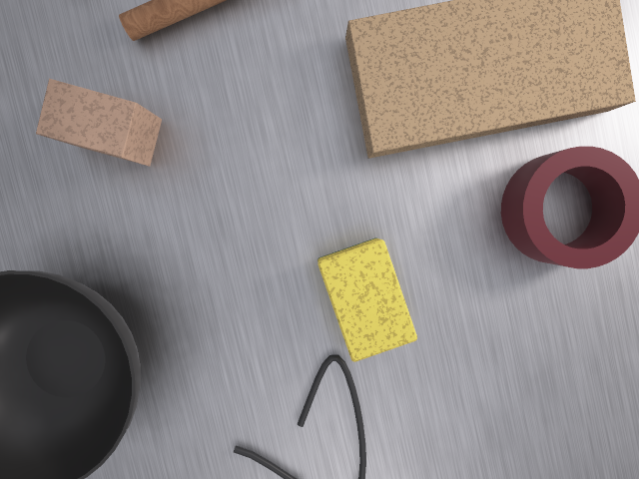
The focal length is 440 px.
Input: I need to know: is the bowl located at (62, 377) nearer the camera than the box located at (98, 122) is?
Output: no
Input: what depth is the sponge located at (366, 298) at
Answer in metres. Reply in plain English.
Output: Maybe 0.412 m.
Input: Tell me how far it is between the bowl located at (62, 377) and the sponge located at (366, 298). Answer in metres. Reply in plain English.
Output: roughly 0.321 m
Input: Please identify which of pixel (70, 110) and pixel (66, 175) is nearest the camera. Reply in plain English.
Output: It's pixel (70, 110).
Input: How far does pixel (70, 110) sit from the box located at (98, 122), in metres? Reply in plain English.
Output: Looks like 0.026 m.
